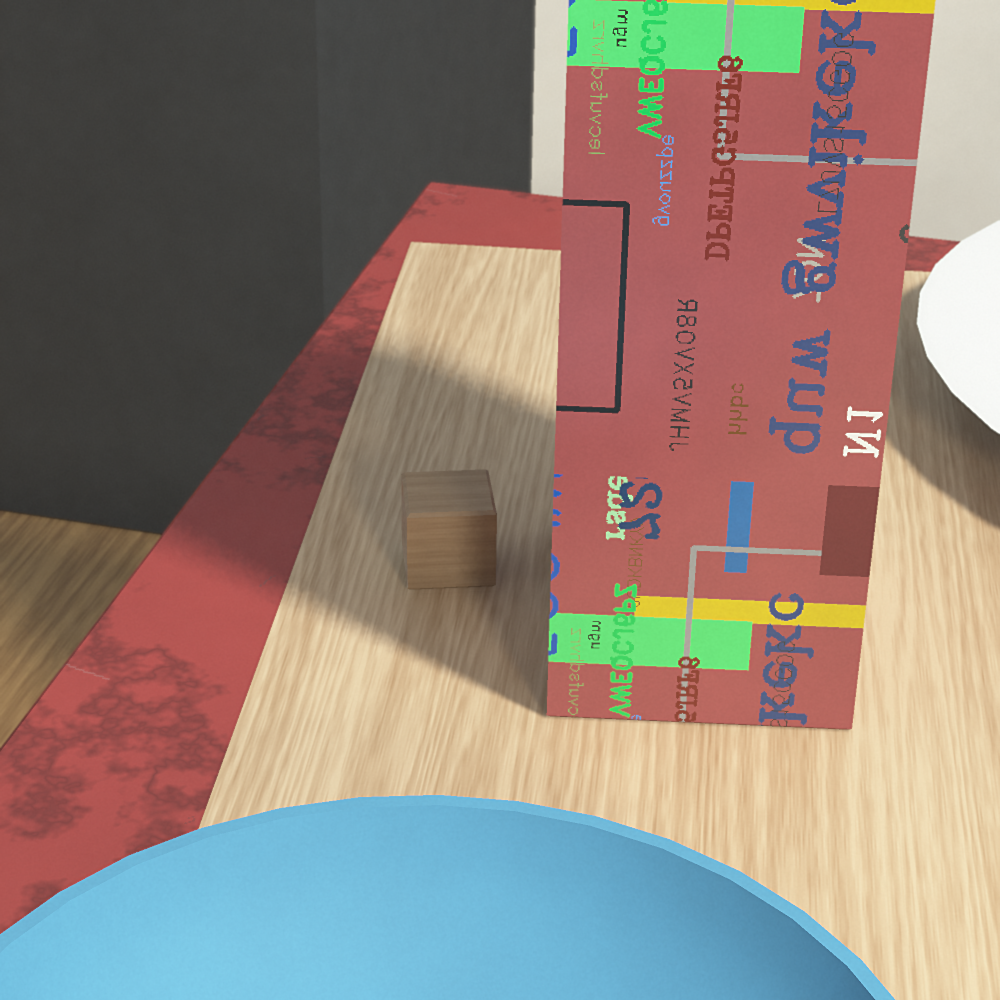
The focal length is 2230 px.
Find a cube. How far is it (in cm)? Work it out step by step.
Position in the image: (448, 529)
Edge pixels: (447, 471), (451, 587)
Size in the image = √((451 - 447)² + (587 - 471)²) = 116 px
Actual size ≈ 2.8 cm
Distance = focal length × actual size / size in the image = 2230 × 2.8 / 116 = 53.8 cm
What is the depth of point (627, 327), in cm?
44.1
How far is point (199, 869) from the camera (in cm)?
39.2
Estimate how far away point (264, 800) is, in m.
0.463
